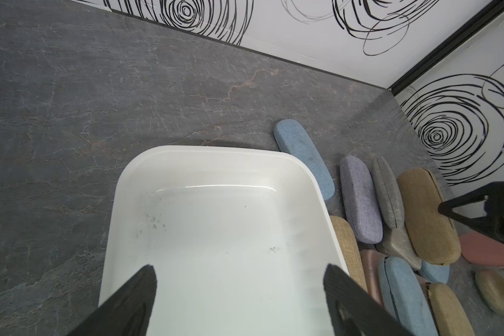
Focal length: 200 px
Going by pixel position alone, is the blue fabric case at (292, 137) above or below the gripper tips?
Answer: The blue fabric case at (292, 137) appears above the gripper tips in the photo.
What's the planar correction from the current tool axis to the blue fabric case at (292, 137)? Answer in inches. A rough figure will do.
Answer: It's 4 in to the right and 2 in down.
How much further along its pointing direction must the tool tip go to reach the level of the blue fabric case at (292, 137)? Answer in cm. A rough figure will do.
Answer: About 28 cm, forward only.
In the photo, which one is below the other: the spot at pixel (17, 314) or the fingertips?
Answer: The spot at pixel (17, 314) appears below the fingertips in the photo.
